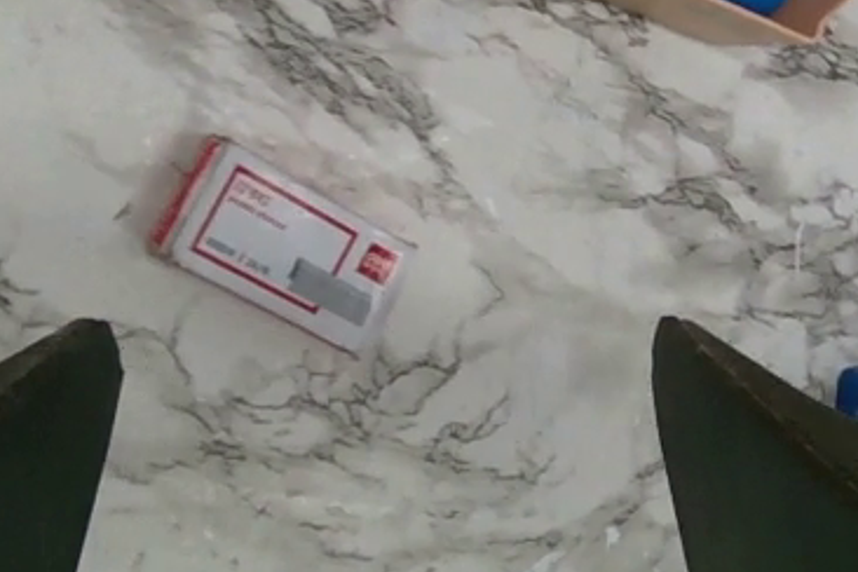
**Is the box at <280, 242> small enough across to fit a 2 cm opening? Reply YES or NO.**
NO

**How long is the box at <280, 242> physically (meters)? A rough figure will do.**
0.07 m

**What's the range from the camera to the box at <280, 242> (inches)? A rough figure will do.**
11 in

